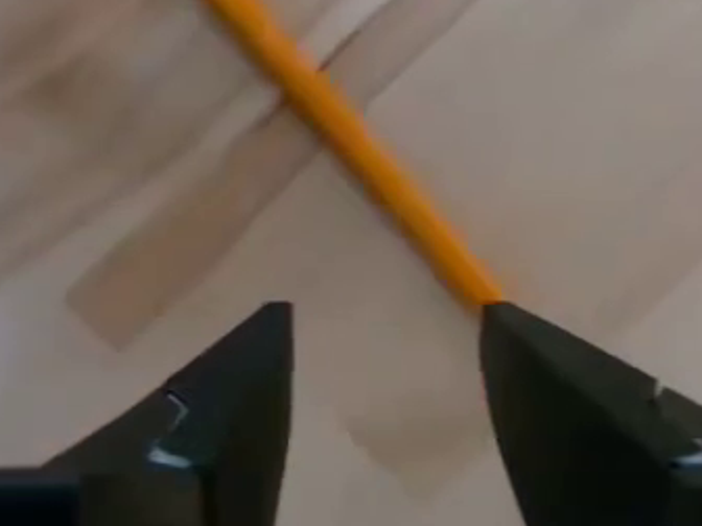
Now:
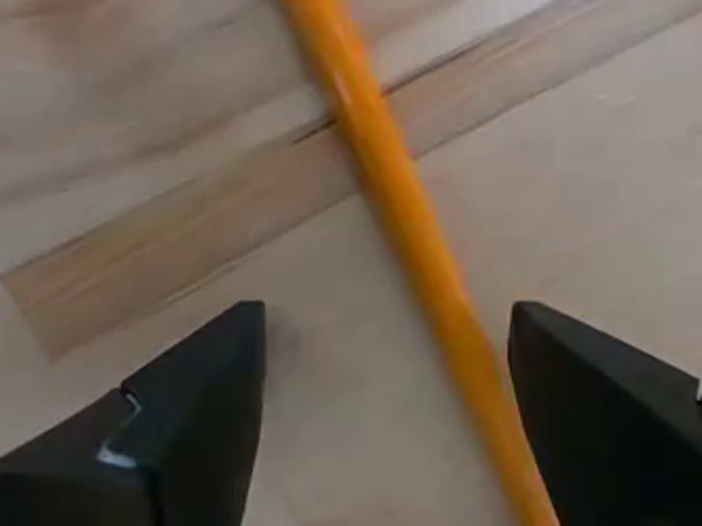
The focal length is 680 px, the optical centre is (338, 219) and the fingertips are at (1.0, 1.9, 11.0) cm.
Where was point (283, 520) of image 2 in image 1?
[323, 420]
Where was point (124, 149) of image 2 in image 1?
[130, 174]
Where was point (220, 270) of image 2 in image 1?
[232, 248]
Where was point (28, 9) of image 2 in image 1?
[25, 92]
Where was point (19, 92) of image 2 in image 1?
[37, 157]
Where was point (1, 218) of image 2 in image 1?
[50, 254]
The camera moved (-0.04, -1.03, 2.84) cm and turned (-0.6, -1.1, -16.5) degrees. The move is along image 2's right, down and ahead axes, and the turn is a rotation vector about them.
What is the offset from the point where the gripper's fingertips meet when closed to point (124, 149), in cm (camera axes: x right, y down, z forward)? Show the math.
Match in image 1: (130, 174)
Lens distortion: small
Without the rotation = (130, 174) rotated by (0.6, 1.1, 16.5) degrees = (166, 112)
Disparity in x = 166 - 124 = 42 px
Pixels from centre = 166 - 338 = -172 px
Depth = (focal length * move right - pixels from centre * move ahead) / disparity = (680 * (-0.04) - (-172) * 2.84) / 42 = (-27.2 - (-488.48)) / 42 = 461.28 / 42 = 11.0 cm
Right of the camera = (x - centre x) * depth / focal length = (124 - 338) * 11.0 / 680 = -3.5 cm
Down from the camera = (y - centre y) * depth / focal length = (149 - 219) * 11.0 / 680 = -1.1 cm
Offset = (right, down, depth) - fingertips = (-3.5, -1.1, 11.0) - (1.0, 1.9, 11.0) = (-4.5, -3.0, 0.0) cm
Is that point where the fingertips would close? no
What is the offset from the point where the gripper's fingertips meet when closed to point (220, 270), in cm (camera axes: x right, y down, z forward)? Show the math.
Match in image 1: (232, 248)
Lens distortion: small
Without the rotation = (232, 248) rotated by (0.6, 1.1, 16.5) degrees = (242, 212)
Disparity in y = 212 - 270 = -58 px
Pixels from centre = 212 - 219 = -7 px
Depth = (focal length * move down - pixels from centre * move ahead) / disparity = (680 * (-1.03) - (-7) * 2.84) / (-58) = (-700.4 - (-19.88)) / (-58) = -680.52 / (-58) = 11.7 cm
Right of the camera = (x - centre x) * depth / focal length = (220 - 338) * 11.7 / 680 = -2.0 cm
Down from the camera = (y - centre y) * depth / focal length = (270 - 219) * 11.7 / 680 = 0.9 cm
Offset = (right, down, depth) - fingertips = (-2.0, 0.9, 11.7) - (1.0, 1.9, 11.0) = (-3.0, -1.0, 0.7) cm
Is that point where the fingertips would close? maybe
